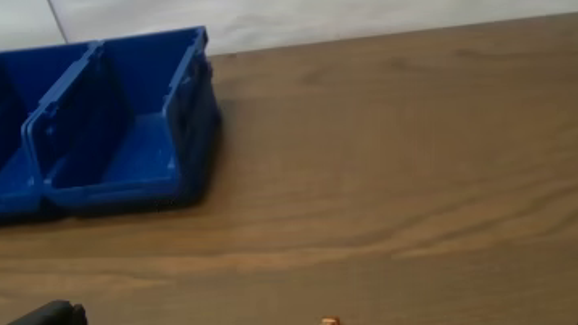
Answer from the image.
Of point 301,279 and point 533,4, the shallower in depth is point 301,279.
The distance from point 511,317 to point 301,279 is 12.1 cm.
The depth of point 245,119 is 48.7 cm.
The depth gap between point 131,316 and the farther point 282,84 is 21.0 cm.
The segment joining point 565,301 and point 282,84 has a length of 33.9 cm.
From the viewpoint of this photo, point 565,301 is 27.5 cm away.
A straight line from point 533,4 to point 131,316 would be 50.0 cm long.
